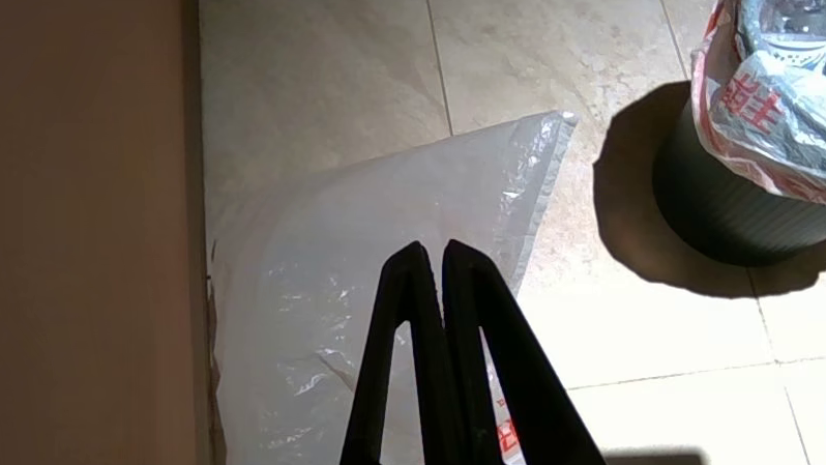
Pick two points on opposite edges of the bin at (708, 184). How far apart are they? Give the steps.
Physical size ≈ 18.6 cm
Endpoints: (656, 151), (807, 248)
Apparent size = √((807 - 656)² + (248 - 151)²) = 179 px
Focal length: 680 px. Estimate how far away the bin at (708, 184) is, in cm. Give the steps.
Depth = focal length · physical size / apparent size = 680 · 18.6 / 179 = 70.7 cm
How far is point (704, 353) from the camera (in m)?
0.729
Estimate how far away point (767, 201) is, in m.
0.619
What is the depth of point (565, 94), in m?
0.862
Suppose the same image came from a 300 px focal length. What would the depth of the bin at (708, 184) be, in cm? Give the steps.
Depth = focal length · physical size / apparent size = 300 · 18.6 / 179 = 31.2 cm
